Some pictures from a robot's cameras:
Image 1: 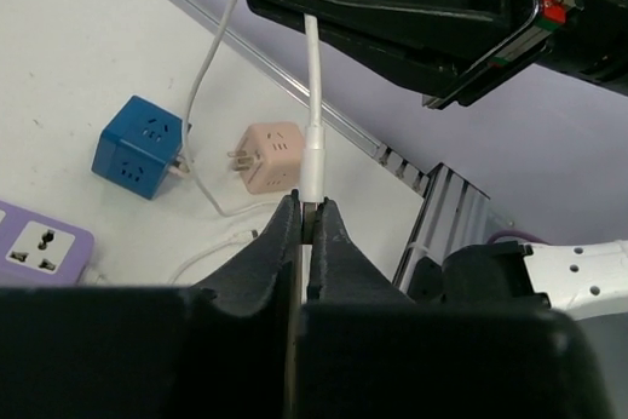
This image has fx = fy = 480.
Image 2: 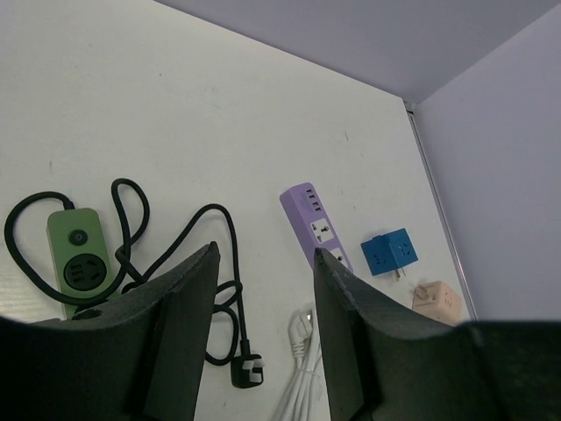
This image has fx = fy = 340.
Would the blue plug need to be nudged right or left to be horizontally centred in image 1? right
